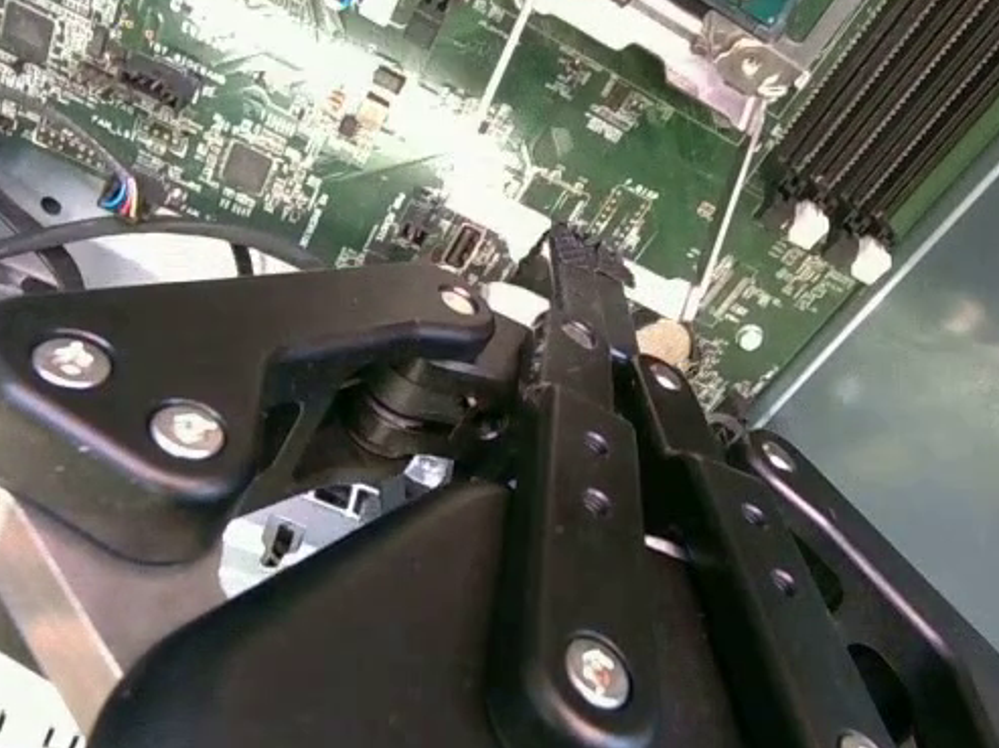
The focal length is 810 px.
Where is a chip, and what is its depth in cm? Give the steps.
Location: (25, 35)
Edges: (2, 24), (52, 41)
Apparent size = sqrt((52 - 2)^2 + (41 - 24)^2) = 53 px
Actual size: about 1.2 cm
Depth = focal length * actual size / apparent size = 810 * 1.2 / 53 = 18.3 cm
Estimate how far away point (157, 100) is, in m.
0.200
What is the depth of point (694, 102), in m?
0.198
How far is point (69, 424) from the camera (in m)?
0.064
